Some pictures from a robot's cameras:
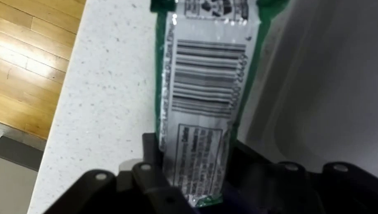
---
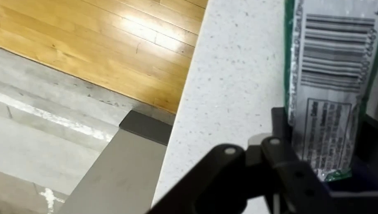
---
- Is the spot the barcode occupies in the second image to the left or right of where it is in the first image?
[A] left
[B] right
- [B] right
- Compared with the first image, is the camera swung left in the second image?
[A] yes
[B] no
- [A] yes
